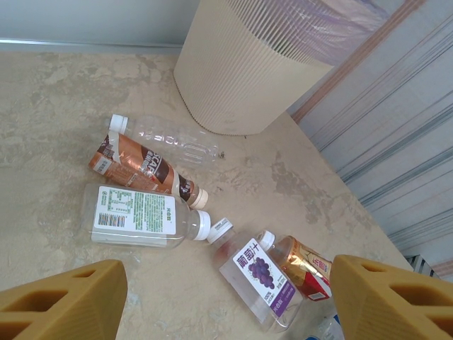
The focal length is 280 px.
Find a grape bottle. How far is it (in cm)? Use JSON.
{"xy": [263, 287], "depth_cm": 35.5}
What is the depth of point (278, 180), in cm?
56.3
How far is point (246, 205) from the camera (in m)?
0.478
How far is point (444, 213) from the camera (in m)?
0.628
